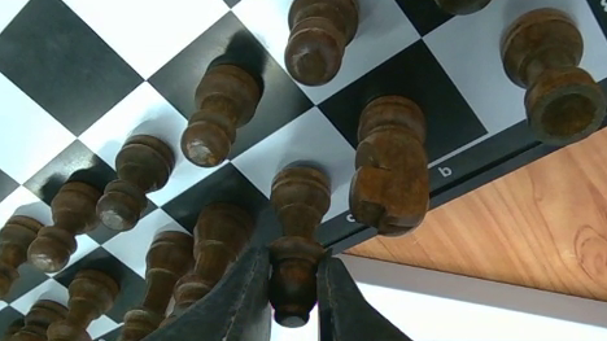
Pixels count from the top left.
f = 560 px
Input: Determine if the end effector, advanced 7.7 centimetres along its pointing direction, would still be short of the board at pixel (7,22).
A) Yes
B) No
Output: B
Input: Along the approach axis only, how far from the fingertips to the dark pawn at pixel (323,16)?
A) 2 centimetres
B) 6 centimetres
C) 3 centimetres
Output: A
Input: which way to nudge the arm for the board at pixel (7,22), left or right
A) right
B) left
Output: B
